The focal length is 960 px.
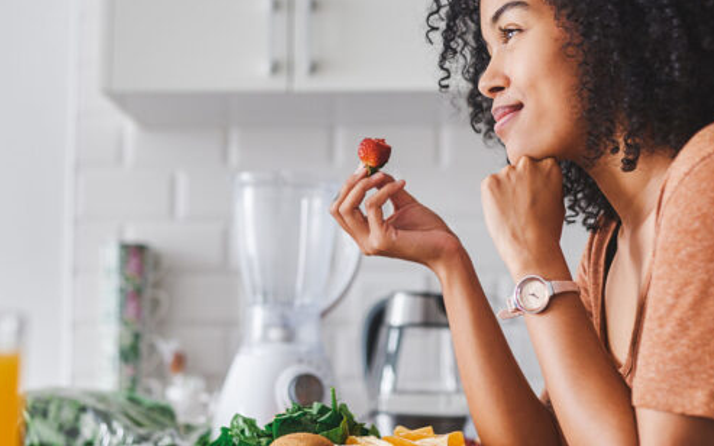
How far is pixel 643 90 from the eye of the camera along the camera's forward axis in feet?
3.72

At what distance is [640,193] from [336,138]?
4.47 feet

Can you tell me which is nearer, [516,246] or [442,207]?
[516,246]

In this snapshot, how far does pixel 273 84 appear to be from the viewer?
217 centimetres

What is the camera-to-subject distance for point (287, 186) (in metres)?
1.94

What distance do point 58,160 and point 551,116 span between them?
168 centimetres

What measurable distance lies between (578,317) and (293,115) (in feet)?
4.95

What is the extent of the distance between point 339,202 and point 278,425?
357 millimetres

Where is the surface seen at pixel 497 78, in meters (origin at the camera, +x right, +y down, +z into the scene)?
(0.18, -0.18, 1.23)

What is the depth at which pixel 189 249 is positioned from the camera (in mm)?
2484

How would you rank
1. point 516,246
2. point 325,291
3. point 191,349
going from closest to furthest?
point 516,246
point 325,291
point 191,349

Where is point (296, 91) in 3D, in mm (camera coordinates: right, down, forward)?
(-139, -298, 2178)

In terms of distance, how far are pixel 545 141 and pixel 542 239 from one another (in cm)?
16

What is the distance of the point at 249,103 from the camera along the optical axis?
2.31m

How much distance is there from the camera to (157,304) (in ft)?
8.04

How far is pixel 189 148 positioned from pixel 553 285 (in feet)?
5.36

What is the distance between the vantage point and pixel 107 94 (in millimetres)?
2210

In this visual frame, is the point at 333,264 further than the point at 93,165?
No

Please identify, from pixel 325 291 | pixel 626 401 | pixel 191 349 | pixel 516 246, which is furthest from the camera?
pixel 191 349

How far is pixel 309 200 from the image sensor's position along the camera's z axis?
1943 mm

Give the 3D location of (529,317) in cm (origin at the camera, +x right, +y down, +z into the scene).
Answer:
(18, 10, 101)

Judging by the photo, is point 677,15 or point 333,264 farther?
point 333,264

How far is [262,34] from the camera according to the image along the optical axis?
2188 millimetres
